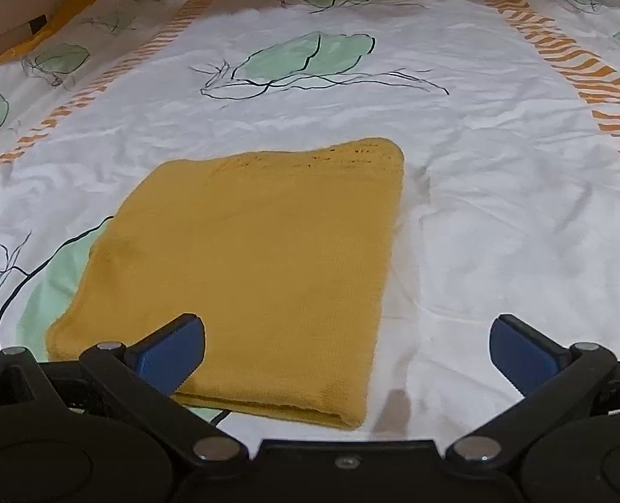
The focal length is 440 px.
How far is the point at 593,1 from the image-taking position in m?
0.712

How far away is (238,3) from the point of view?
1.026 meters

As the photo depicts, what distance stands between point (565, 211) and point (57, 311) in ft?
1.169

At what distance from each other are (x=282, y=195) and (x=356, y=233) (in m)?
0.067

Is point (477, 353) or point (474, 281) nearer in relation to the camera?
point (477, 353)

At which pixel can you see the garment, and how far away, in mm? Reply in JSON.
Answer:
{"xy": [256, 260], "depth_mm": 246}

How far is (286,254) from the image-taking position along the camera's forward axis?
9.57 inches

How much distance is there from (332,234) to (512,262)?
0.107 m

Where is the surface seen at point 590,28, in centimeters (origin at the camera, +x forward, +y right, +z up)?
(62.4, 51.7, 41.2)

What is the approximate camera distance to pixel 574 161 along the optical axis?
312 millimetres

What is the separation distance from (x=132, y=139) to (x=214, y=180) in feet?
0.780

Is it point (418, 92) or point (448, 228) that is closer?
point (448, 228)

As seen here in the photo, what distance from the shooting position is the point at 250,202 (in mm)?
288

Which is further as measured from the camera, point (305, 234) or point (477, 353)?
point (305, 234)

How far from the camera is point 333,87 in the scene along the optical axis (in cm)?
50.9

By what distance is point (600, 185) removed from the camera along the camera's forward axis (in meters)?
0.275

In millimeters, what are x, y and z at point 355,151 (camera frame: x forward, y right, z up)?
(311, 32, 72)

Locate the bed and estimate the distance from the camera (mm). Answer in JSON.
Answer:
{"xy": [493, 160], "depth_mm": 330}

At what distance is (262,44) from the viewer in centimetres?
74.4
